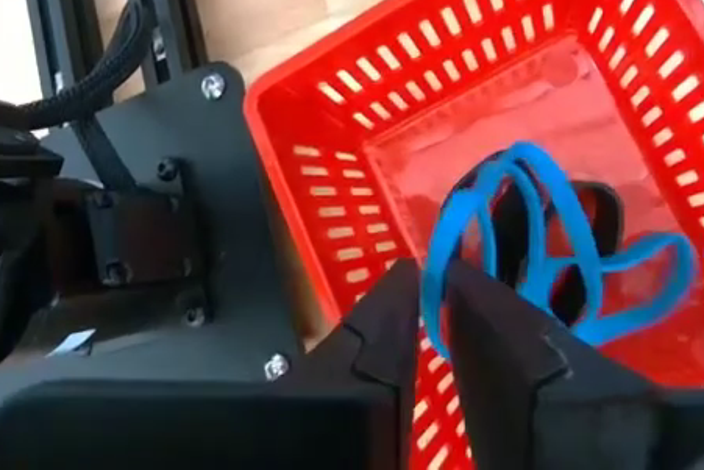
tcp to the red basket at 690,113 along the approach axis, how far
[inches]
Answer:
Around 1.3 in forward.
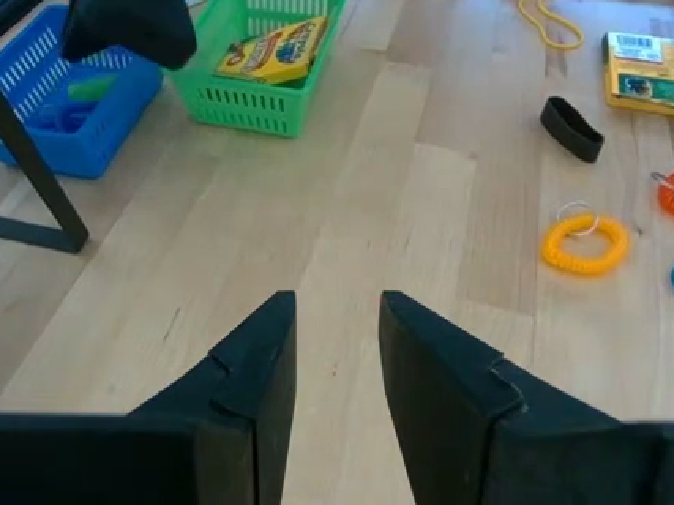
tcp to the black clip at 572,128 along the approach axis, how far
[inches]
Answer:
Around 11.4 in forward.
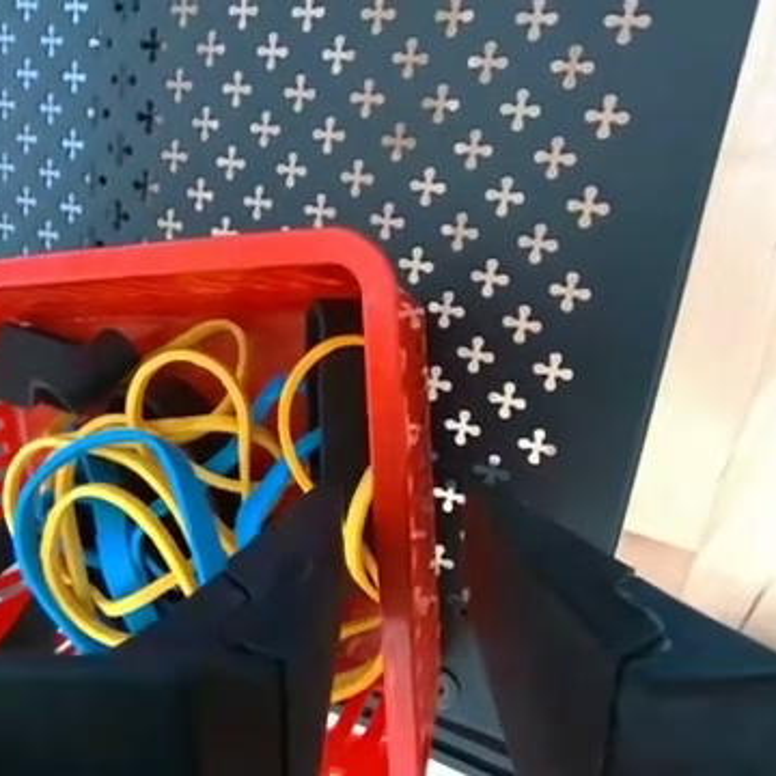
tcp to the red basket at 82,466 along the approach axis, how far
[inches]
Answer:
Around 1.3 in forward.
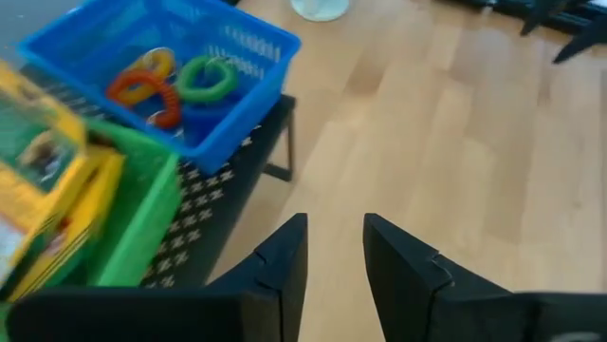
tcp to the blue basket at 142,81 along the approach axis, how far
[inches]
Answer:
Around 5.7 in forward.
